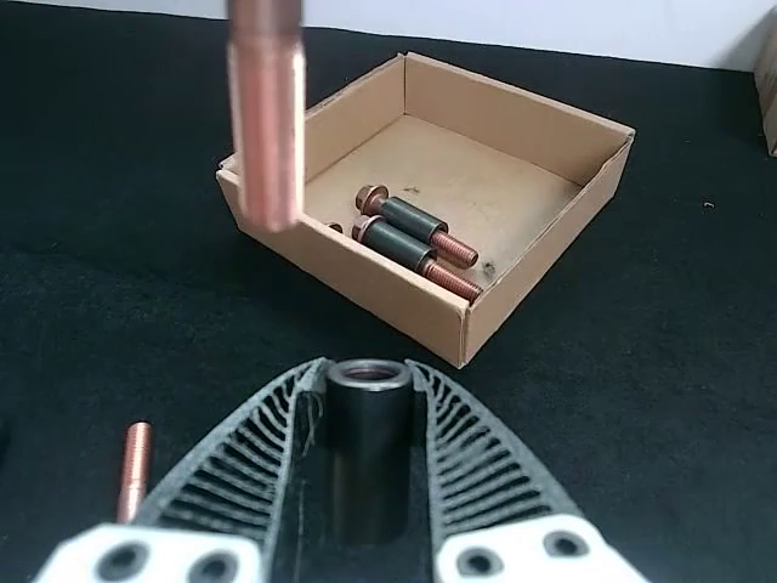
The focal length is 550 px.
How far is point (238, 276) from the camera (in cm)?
30.6
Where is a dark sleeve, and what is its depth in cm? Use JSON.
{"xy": [367, 467], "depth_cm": 11.7}
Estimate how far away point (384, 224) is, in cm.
28.2
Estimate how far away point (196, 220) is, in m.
0.345
